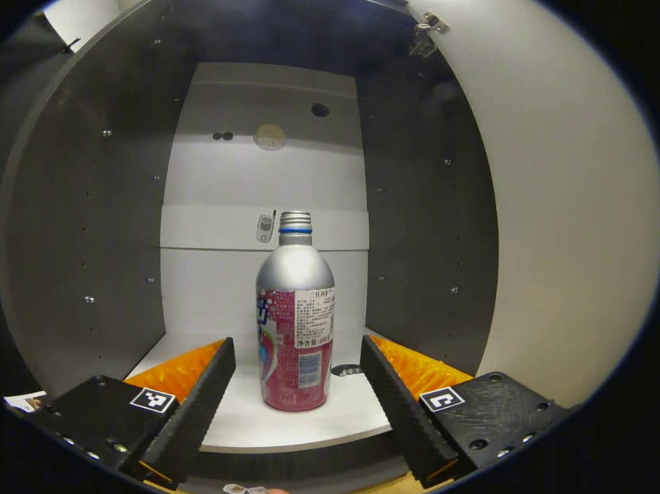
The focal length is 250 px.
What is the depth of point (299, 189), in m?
0.39
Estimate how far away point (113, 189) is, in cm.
18.6
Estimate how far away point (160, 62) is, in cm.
20.8
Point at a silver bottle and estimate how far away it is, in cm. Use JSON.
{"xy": [295, 315], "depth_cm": 15.3}
